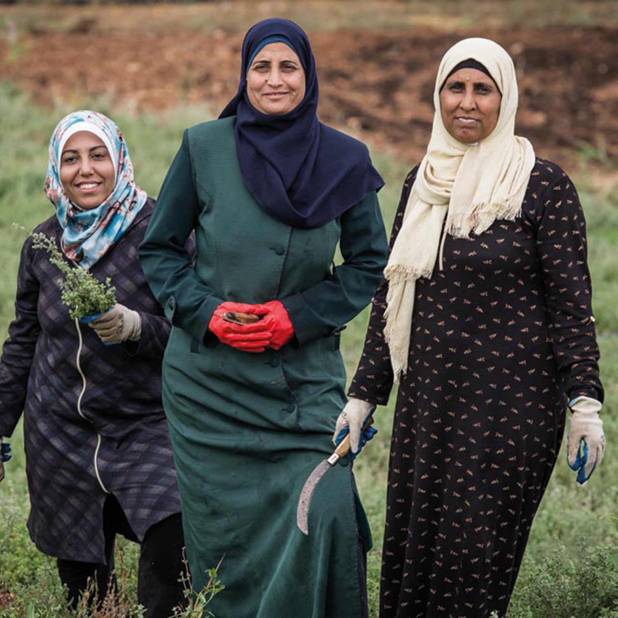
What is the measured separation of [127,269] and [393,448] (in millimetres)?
1036

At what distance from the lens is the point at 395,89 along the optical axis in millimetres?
27118

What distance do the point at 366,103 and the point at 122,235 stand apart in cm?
1893

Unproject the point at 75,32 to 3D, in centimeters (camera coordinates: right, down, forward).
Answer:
(-317, -375, 3113)

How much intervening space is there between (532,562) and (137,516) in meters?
2.26

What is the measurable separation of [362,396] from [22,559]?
2.39 m

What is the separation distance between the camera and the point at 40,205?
61.8ft

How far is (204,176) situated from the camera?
22.0 feet

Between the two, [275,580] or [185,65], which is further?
[185,65]

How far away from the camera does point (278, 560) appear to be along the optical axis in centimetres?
674

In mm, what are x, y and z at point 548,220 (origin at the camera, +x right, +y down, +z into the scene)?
(678, -250, 6499)

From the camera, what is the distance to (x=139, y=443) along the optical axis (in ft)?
24.5

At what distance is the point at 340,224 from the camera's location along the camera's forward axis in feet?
22.5

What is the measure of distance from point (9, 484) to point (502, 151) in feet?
14.2

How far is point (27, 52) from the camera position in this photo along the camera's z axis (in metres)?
28.7

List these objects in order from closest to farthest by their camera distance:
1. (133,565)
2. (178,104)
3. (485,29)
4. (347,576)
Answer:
(347,576)
(133,565)
(178,104)
(485,29)

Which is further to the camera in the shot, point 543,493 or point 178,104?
point 178,104

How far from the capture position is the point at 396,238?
7009 millimetres

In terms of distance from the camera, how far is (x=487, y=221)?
6581 mm

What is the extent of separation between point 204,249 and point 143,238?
67 cm

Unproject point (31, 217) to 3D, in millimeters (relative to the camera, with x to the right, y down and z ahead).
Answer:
(-2229, -737, 18463)

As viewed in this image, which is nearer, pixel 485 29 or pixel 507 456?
pixel 507 456

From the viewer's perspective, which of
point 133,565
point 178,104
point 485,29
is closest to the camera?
point 133,565
